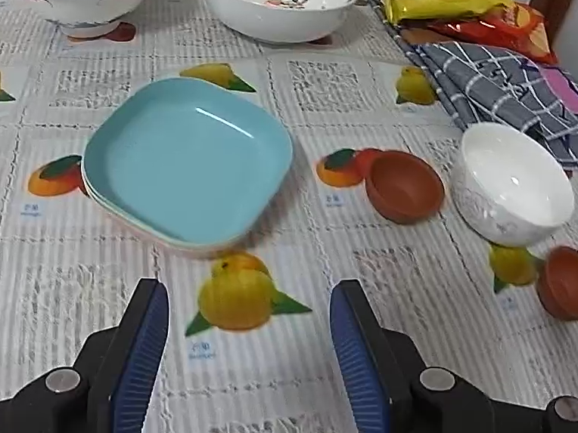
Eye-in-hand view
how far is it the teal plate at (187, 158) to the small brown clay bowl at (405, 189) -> 18.9 cm
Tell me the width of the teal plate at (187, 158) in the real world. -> 14.4 cm
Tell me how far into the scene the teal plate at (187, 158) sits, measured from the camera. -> 37.4 cm
